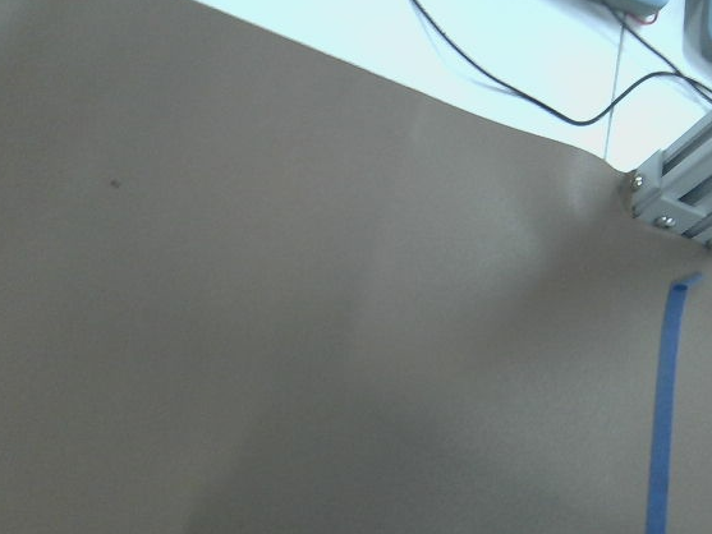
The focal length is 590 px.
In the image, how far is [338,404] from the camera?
0.812 ft

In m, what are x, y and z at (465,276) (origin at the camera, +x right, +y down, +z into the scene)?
(0.053, 0.005, 0.285)

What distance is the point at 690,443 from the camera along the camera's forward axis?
271mm

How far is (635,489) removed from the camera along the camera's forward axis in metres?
0.26

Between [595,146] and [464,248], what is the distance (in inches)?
10.18

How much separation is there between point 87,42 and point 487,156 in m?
0.21

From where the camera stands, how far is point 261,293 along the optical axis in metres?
0.26

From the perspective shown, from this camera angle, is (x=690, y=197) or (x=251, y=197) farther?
(x=690, y=197)

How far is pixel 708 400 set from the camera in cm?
28.3

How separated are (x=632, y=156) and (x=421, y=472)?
1.201ft

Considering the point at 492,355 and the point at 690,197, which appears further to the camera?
the point at 690,197

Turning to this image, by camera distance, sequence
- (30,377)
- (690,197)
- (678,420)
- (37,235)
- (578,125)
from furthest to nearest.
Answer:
(578,125)
(690,197)
(678,420)
(37,235)
(30,377)

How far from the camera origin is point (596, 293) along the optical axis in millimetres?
297

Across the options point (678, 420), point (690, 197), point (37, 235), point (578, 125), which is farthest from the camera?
point (578, 125)

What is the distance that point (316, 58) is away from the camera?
0.32m

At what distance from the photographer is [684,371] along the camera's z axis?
28.8 centimetres

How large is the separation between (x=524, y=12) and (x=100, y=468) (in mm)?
503

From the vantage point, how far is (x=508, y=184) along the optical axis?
0.31 m

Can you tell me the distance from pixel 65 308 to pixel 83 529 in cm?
8.5

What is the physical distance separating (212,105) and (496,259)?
6.28 inches

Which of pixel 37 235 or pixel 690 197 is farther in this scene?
pixel 690 197

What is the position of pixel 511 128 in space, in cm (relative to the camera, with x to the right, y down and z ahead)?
(8.7, -7.7, 33.2)

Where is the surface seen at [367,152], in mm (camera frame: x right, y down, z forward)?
(6, -58, 305)
